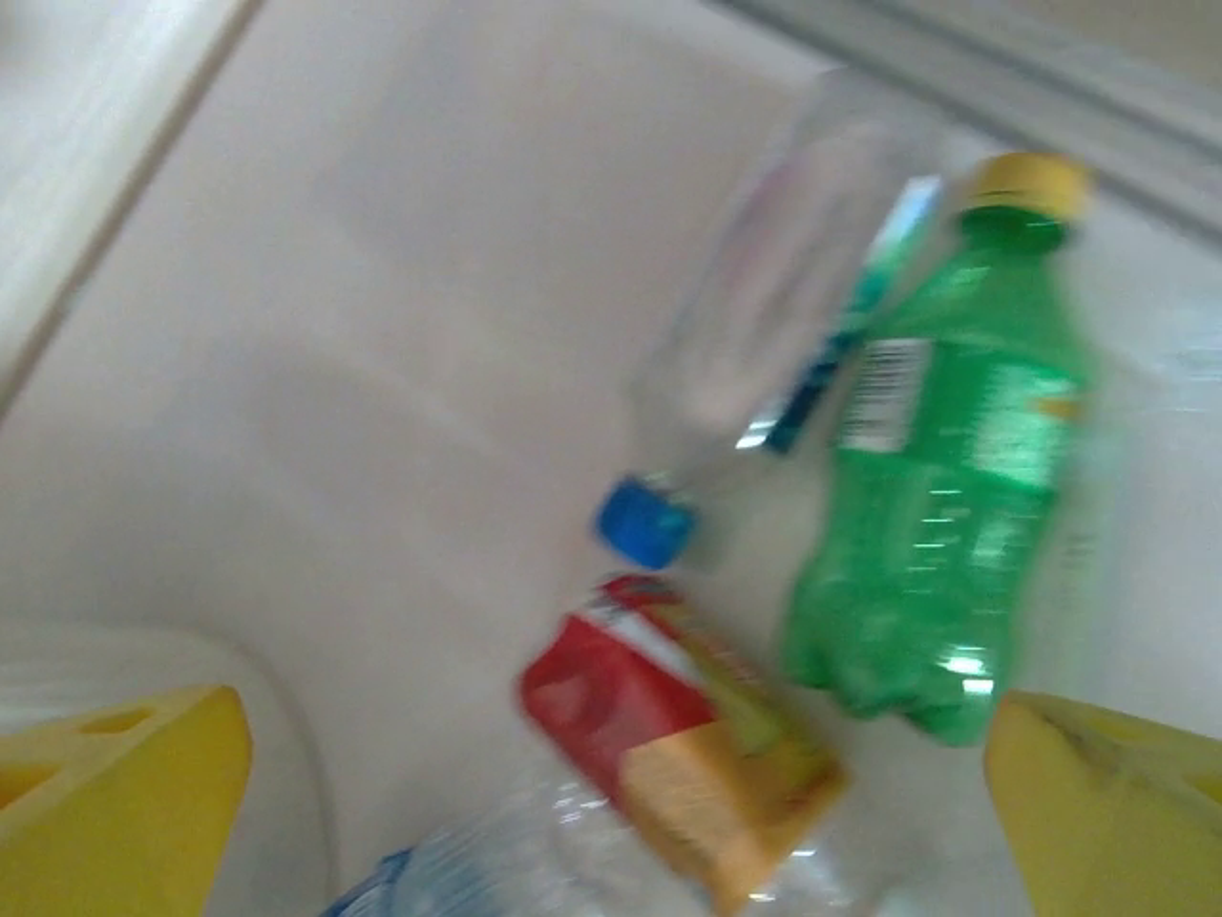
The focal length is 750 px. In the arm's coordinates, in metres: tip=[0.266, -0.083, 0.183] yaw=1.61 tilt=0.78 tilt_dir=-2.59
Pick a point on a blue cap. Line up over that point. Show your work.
Blue cap: pixel (642, 520)
Going straight down, the gripper lands at: (814, 663)
Error right in the image ≈ -0.053 m
Error up in the image ≈ 0.042 m
Image right, in the arm's axes = (cos(yaw), sin(yaw)) = (cos(1.61), sin(1.61)) = (-0.039, 0.999)
Image up, in the arm's axes = (-sin(yaw), cos(yaw)) = (-0.999, -0.039)
Move = error right × image right + error up × image up = -0.053 × (-0.039, 0.999) + 0.042 × (-0.999, -0.039) = (-0.040, -0.055) m
New position = tip + move = (0.266, -0.083) + (-0.040, -0.055) = (0.226, -0.138) m
Distance to move = √((-0.040)² + (-0.055)²) = 0.068 m
Lined up before moving (within 0.02 m)? 0.068 ≥ 0.02, so no
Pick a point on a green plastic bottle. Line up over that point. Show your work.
Green plastic bottle: pixel (974, 381)
Going straight down, the gripper lands at: (814, 663)
Error right in the image ≈ 0.046 m
Error up in the image ≈ 0.071 m
Image right, in the arm's axes = (cos(yaw), sin(yaw)) = (cos(1.61), sin(1.61)) = (-0.039, 0.999)
Image up, in the arm's axes = (-sin(yaw), cos(yaw)) = (-0.999, -0.039)
Move = error right × image right + error up × image up = 0.046 × (-0.039, 0.999) + 0.071 × (-0.999, -0.039) = (-0.073, 0.043) m
New position = tip + move = (0.266, -0.083) + (-0.073, 0.043) = (0.193, -0.040) m
Distance to move = √((-0.073)² + 0.043²) = 0.085 m
Lined up before moving (within 0.02 m)? 0.085 ≥ 0.02, so no
